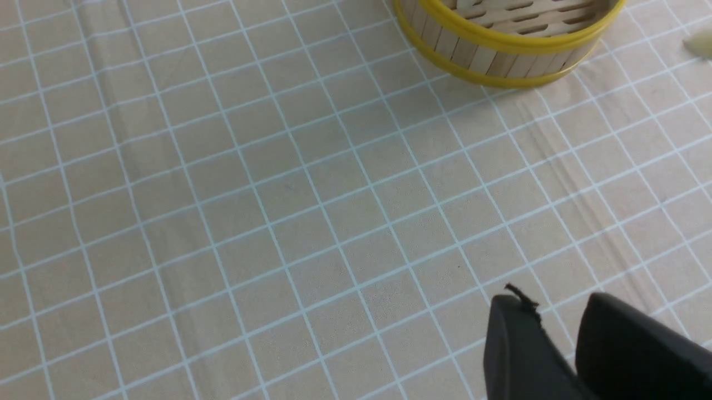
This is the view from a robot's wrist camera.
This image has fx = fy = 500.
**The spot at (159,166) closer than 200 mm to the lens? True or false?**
False

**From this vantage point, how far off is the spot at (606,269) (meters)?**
0.443 m

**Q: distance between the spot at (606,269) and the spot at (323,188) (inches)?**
10.2 in

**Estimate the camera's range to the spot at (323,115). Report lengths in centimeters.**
47.0 cm

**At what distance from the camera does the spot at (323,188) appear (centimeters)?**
44.3 cm

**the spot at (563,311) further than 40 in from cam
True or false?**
False

